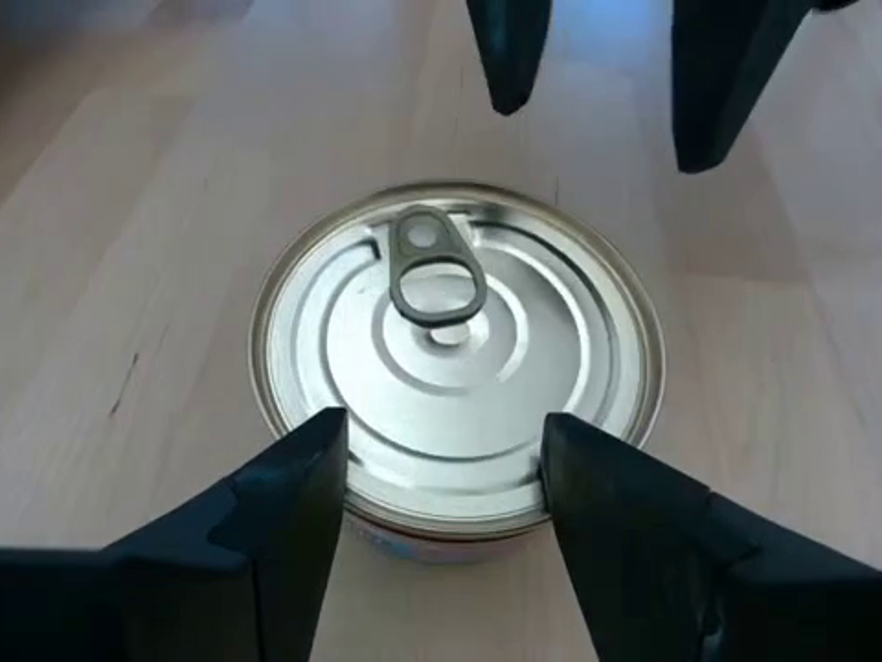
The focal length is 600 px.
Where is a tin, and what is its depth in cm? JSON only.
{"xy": [456, 320], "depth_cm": 11.4}
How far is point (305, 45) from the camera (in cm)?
24.7
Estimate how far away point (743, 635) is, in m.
0.055
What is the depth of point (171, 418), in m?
0.152
